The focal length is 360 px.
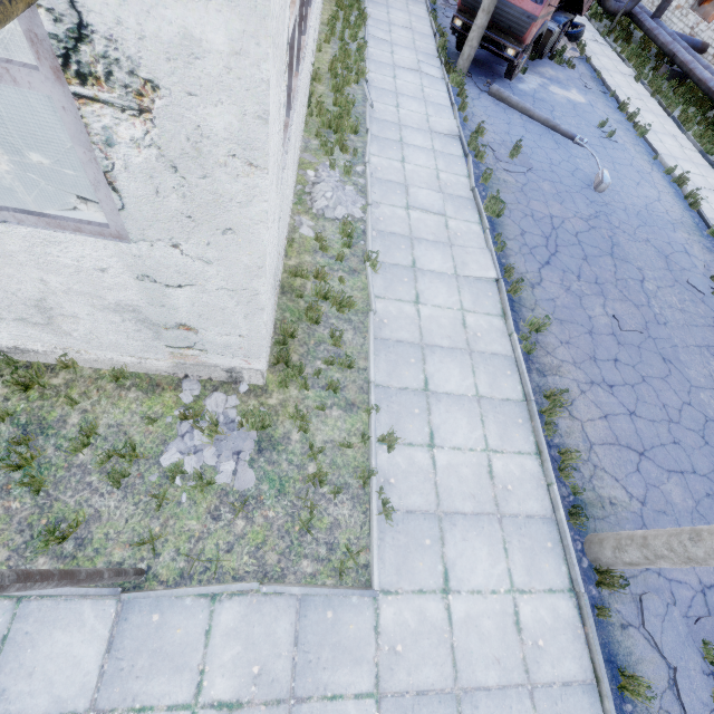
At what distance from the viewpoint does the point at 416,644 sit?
4.49 meters

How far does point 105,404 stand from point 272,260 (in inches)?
129

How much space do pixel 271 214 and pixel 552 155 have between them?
42.4 ft

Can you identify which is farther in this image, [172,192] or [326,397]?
[326,397]

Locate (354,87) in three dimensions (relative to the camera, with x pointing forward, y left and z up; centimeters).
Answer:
(1145, 9, 864)

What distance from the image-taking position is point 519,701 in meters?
4.44

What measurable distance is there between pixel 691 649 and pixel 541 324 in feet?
18.8

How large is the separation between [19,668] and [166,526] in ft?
5.56

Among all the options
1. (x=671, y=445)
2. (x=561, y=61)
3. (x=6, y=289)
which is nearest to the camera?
(x=6, y=289)

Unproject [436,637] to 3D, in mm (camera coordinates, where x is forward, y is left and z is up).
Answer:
(4570, -1021, -3592)

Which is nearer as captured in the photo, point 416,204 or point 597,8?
point 416,204

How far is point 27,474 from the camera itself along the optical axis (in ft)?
14.1

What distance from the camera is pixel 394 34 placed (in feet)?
47.6

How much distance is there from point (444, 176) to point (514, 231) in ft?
8.23

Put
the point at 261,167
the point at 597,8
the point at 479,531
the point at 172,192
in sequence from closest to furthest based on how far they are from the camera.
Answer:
the point at 261,167 < the point at 172,192 < the point at 479,531 < the point at 597,8

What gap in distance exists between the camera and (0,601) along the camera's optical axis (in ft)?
12.6

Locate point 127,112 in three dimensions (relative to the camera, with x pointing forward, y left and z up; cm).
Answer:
(230, 148, 158)

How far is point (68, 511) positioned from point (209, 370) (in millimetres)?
2345

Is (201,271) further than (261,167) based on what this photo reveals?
Yes

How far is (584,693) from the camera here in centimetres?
463

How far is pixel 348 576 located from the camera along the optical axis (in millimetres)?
4688

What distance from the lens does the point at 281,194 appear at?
4312 millimetres

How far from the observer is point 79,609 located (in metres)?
3.90
